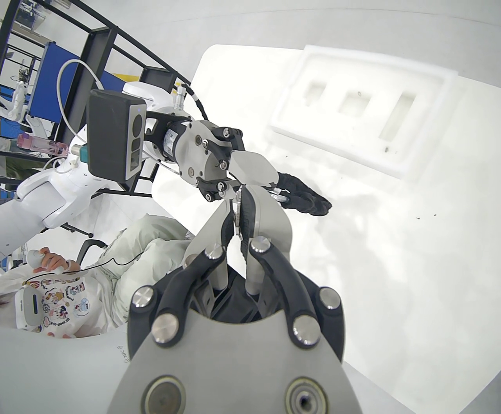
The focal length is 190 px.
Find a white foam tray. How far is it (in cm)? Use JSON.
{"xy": [366, 108], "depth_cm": 35.7}
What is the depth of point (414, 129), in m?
0.31
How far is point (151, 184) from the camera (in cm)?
165.6
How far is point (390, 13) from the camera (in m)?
0.83
